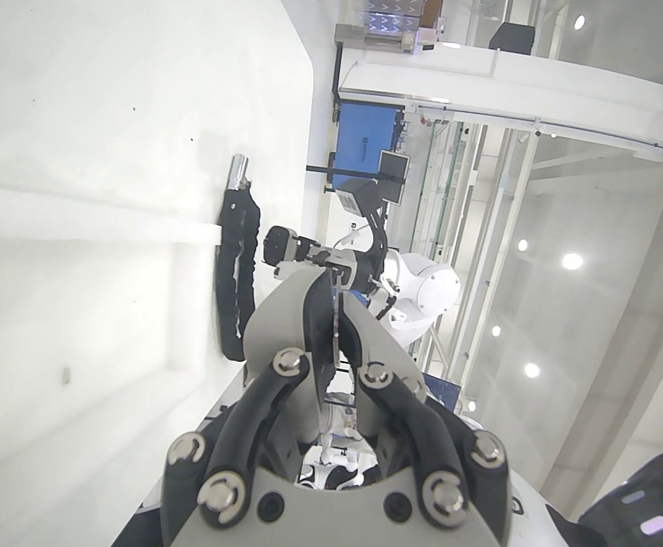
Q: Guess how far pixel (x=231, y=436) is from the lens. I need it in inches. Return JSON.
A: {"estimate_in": 2.7}
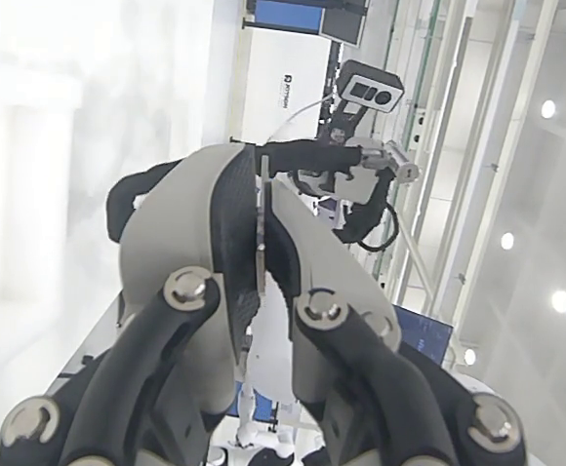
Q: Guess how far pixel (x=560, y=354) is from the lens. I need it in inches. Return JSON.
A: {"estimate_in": 190.0}
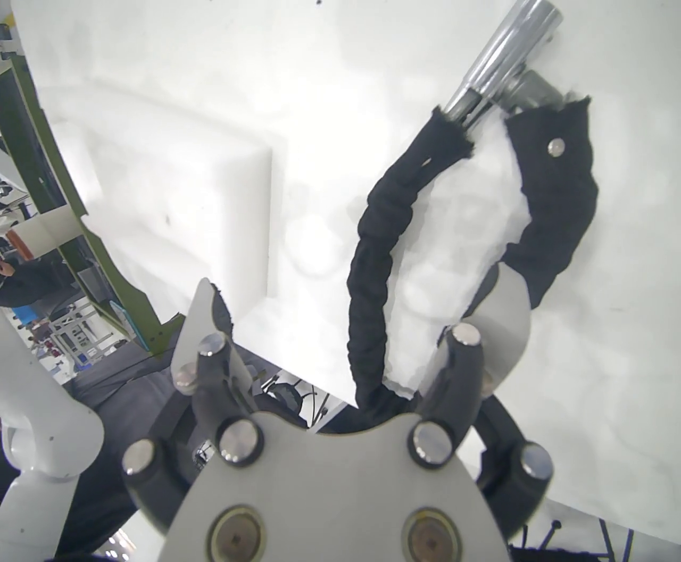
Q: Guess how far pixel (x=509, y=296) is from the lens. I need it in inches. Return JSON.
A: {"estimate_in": 3.5}
